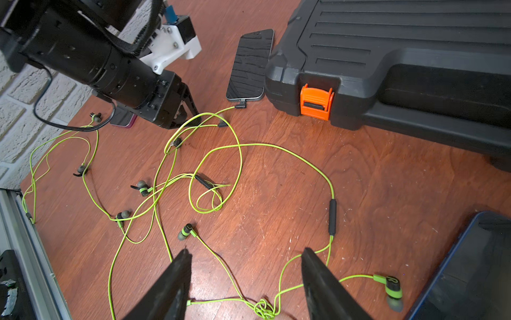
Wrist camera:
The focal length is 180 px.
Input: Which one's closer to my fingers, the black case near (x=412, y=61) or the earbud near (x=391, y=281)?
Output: the earbud
